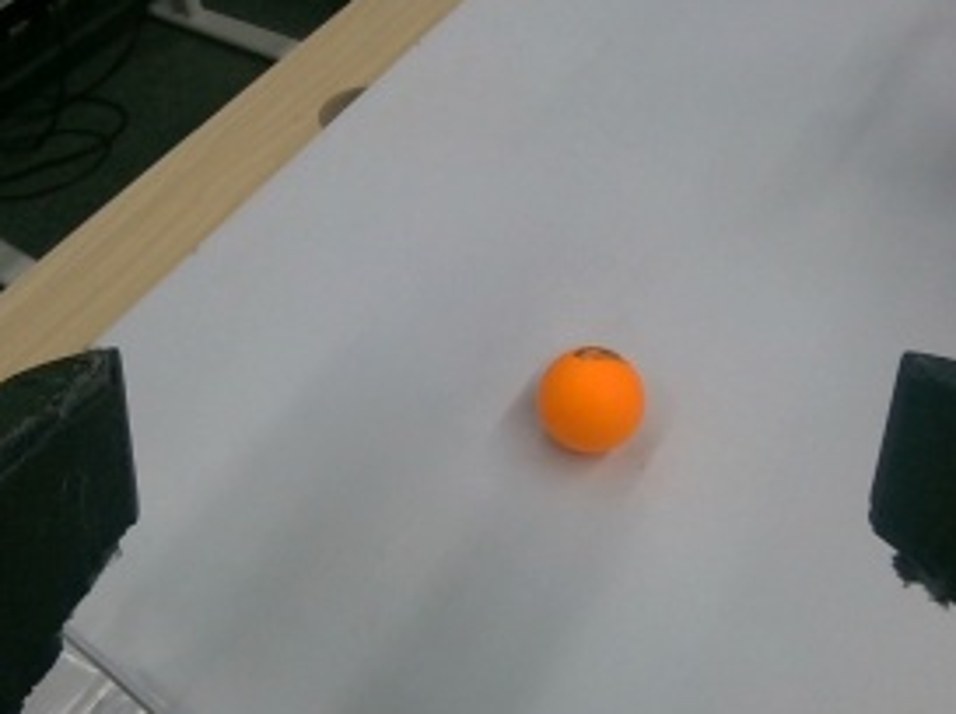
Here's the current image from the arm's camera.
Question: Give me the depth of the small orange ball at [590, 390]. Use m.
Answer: Estimated at 0.278 m.

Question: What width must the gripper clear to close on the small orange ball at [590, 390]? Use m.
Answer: 0.039 m or so.

